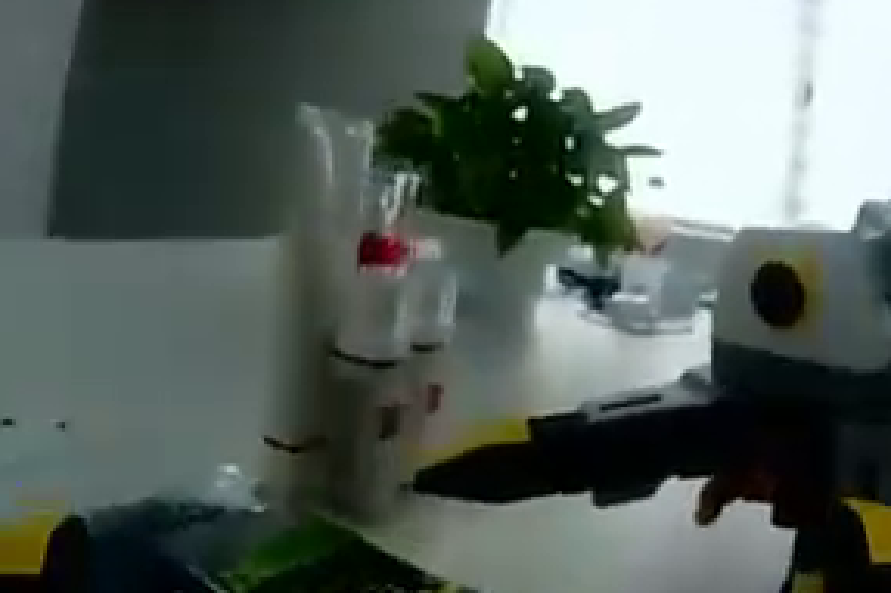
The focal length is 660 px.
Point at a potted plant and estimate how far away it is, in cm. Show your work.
Pixel: (520, 159)
Edges: (429, 224), (612, 107)
Apparent span = sqrt((612 - 429)^2 + (224 - 107)^2) = 217 px
True span ≈ 29.1 cm
Depth = focal length * true span / apparent span = 660 * 29.1 / 217 = 88.5 cm
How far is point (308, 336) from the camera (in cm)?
28.0
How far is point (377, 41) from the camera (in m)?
2.53
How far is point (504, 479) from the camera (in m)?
0.23
